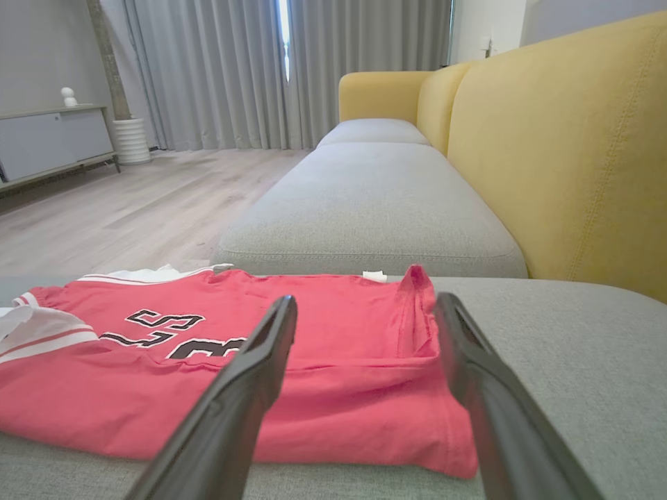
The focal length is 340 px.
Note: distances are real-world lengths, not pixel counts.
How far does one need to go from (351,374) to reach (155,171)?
3.021 metres

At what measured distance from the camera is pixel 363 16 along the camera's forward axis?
3.102 m

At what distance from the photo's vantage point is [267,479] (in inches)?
7.07

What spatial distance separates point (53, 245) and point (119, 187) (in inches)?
38.14

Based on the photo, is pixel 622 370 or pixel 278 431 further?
pixel 622 370

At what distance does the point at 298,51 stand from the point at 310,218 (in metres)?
3.190

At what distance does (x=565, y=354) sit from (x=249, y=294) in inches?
11.57

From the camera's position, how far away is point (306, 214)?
0.651m

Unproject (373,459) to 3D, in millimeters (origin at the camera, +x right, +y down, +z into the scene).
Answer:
(22, 117, 180)

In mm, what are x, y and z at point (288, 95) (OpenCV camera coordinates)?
(-423, -1477, 3442)

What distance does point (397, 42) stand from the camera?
3138 millimetres

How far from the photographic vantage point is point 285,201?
727 mm

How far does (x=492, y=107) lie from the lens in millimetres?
863

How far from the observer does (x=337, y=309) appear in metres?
0.325

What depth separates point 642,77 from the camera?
389 mm

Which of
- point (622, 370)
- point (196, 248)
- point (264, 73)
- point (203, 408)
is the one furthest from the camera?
point (264, 73)

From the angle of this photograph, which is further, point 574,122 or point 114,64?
point 114,64

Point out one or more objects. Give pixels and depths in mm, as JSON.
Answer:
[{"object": "yellow backrest", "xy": [611, 139], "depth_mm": 419}]
